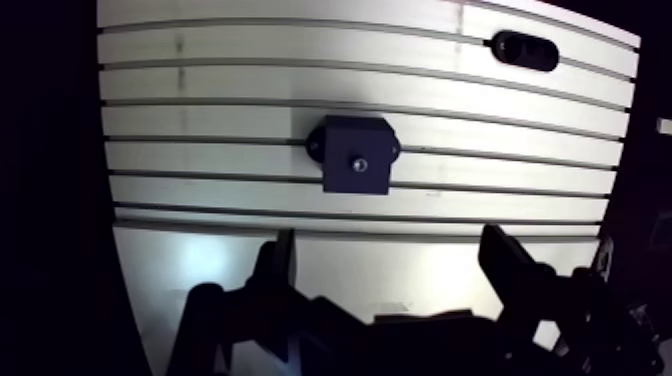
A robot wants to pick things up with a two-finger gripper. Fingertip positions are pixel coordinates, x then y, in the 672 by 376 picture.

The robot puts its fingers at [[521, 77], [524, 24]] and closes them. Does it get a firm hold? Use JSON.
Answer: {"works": true}

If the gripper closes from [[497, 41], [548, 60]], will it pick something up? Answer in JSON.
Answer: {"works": false, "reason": "too_narrow"}

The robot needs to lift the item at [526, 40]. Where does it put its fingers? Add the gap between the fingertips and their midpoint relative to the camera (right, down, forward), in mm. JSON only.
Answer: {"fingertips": [[526, 75], [529, 28]], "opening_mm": 65, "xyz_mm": [272, -184, 427]}

